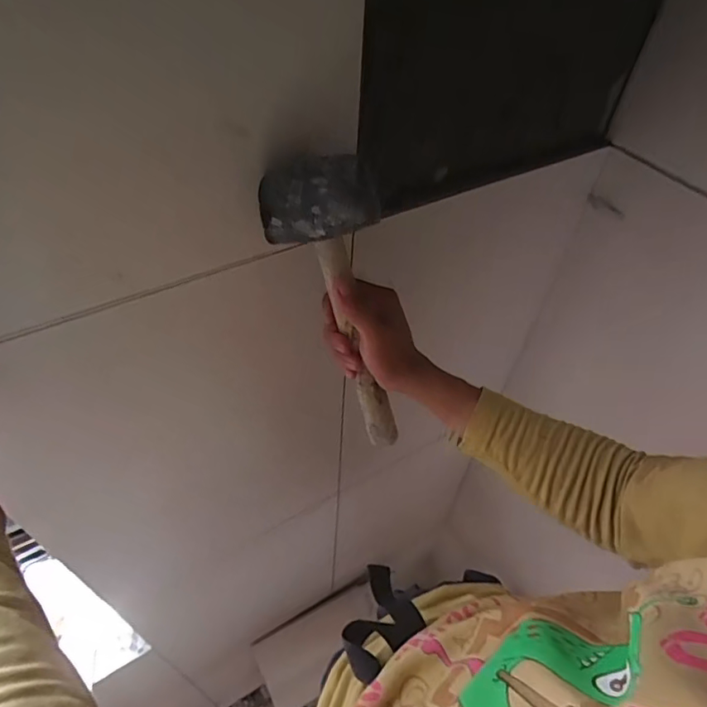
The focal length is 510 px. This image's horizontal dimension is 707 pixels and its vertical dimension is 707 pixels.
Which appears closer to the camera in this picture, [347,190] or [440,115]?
[347,190]

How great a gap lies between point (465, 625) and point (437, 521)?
127.0 cm

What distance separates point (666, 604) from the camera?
233 mm

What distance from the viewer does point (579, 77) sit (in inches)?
22.38

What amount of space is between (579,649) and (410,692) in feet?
0.411

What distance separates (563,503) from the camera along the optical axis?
442 mm

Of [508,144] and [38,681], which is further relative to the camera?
[508,144]

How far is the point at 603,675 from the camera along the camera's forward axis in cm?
26.0

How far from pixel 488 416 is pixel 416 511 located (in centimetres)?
120.0

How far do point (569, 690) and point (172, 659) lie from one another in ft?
3.691

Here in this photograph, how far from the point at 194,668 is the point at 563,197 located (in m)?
1.292

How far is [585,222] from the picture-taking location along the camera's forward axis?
690 mm

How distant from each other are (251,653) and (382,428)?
1103 millimetres

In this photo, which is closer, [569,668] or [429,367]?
[569,668]

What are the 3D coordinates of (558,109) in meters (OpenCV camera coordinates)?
(0.251, -0.299, 0.624)

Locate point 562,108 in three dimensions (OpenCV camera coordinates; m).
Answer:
(0.256, -0.301, 0.624)

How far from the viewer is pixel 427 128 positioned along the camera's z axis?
670mm

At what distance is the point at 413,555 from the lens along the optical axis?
164.4cm

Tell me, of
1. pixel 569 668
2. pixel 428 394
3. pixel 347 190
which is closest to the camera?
pixel 569 668

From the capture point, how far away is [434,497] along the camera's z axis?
154.1 cm

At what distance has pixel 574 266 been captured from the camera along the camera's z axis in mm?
716

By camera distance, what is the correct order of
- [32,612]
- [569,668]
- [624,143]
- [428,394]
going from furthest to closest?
[624,143], [428,394], [32,612], [569,668]

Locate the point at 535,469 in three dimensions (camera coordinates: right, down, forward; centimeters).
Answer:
(15.9, 10.2, 44.7)
